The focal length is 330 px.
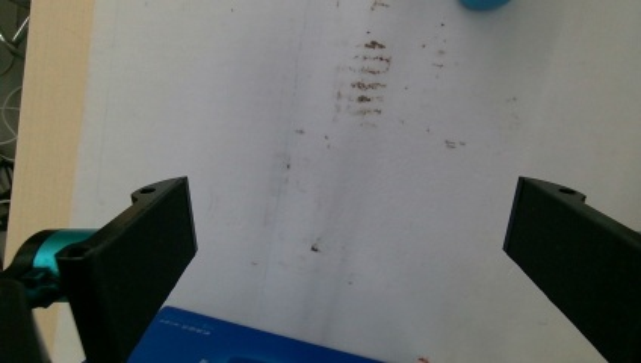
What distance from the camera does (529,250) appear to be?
3.55 inches

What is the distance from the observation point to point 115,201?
31.4 cm

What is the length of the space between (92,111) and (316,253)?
0.253 metres

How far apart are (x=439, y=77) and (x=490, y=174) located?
0.292 feet

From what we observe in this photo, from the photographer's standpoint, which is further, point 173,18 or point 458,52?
point 173,18

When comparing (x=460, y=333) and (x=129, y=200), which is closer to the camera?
(x=460, y=333)

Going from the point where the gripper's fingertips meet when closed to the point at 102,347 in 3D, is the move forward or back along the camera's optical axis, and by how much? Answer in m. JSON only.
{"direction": "back", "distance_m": 0.052}

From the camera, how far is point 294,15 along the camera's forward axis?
28.1cm

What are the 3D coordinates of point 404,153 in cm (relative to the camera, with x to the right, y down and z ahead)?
(7.0, -2.3, 27.4)

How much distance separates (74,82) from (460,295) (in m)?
0.412

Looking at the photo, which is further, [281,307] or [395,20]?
[281,307]

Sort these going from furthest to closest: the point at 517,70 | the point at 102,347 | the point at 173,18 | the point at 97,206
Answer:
the point at 97,206, the point at 173,18, the point at 517,70, the point at 102,347

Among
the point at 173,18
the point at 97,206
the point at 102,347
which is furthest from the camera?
the point at 97,206

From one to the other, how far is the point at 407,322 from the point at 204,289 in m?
0.186

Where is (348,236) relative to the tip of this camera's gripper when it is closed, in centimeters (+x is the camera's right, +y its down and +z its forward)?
(1.4, 4.0, 17.1)

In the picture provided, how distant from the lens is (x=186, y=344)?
0.271 meters

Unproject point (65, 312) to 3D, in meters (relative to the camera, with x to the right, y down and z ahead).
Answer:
(-0.256, 0.132, 0.327)

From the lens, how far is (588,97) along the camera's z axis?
0.252 metres

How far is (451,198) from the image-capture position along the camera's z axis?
0.889ft

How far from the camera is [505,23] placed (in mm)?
257

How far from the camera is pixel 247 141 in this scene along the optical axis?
29.2cm

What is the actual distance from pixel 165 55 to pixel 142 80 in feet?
0.106

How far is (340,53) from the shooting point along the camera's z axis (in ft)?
0.908

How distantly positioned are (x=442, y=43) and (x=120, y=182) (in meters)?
0.315

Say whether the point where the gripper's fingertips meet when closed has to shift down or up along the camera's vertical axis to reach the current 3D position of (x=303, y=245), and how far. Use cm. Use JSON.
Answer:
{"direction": "down", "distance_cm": 4.9}

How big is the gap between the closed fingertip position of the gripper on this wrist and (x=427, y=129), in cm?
18.2

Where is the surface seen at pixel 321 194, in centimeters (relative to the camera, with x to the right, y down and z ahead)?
(0.0, 1.1, 28.6)
